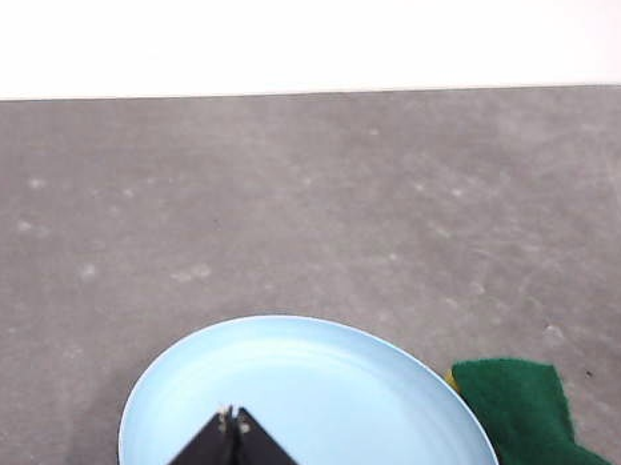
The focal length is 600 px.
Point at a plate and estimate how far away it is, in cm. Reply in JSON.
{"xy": [356, 427], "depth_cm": 36.1}
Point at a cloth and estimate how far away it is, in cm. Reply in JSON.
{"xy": [536, 440], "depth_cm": 33.4}
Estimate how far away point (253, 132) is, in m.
0.700
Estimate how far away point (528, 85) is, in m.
0.936
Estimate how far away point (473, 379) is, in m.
0.368
